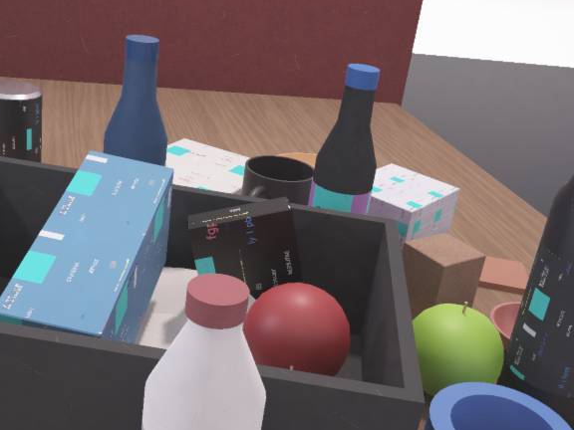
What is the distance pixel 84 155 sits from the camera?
1.02 meters

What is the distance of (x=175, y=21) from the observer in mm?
1350

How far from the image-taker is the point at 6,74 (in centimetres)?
131.2

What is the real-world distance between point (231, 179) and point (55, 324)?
56.4 cm

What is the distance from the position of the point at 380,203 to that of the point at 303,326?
0.33 m

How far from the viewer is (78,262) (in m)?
0.49

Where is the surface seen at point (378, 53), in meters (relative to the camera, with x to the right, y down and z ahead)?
(0.180, -0.319, 1.479)

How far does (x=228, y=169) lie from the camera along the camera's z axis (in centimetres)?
102.5

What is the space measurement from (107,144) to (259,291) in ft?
0.65

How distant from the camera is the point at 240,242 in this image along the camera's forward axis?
60.6cm

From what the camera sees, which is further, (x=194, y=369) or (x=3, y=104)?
(x=3, y=104)

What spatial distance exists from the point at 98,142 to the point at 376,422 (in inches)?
29.76

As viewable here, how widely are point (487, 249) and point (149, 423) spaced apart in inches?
25.56

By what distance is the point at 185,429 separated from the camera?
355 mm

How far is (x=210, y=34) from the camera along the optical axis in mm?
1377

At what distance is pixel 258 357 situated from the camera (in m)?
0.51

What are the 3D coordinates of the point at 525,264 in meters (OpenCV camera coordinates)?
(0.288, 0.059, 0.908)

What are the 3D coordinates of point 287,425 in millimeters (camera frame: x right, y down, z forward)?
(0, 123, 439)

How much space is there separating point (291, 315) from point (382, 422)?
10.0 cm
